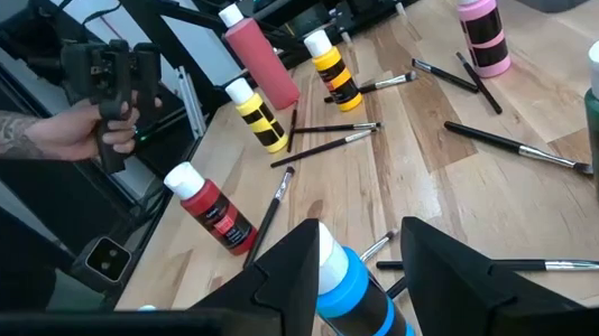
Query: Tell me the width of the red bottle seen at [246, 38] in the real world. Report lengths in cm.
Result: around 5.0cm
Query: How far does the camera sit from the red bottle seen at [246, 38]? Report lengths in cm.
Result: around 51.5cm
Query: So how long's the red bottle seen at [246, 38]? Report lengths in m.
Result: around 0.165m
